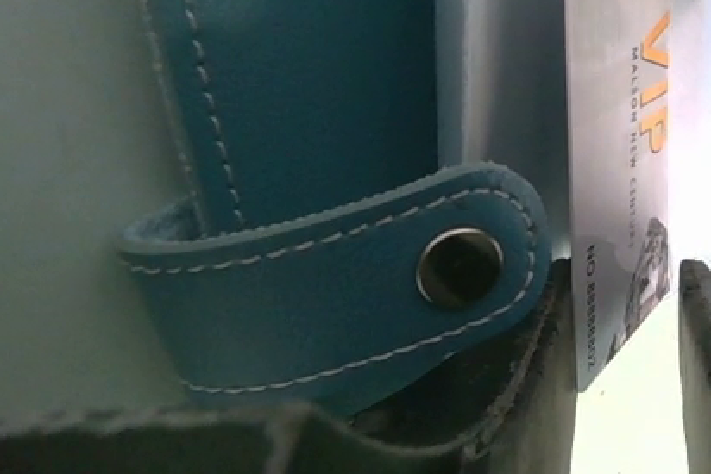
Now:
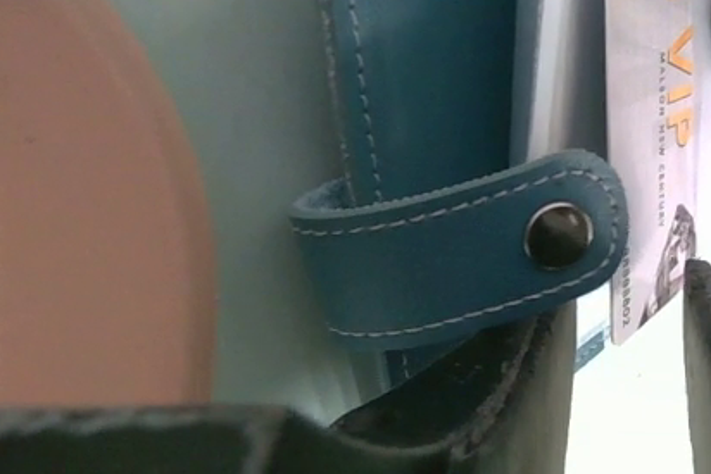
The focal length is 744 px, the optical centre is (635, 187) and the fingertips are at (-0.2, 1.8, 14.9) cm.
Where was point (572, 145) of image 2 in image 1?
[484, 157]
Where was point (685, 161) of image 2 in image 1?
[659, 169]
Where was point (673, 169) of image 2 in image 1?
[646, 181]
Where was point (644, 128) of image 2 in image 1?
[614, 137]
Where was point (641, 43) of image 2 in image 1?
[608, 36]
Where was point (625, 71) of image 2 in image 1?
[590, 70]
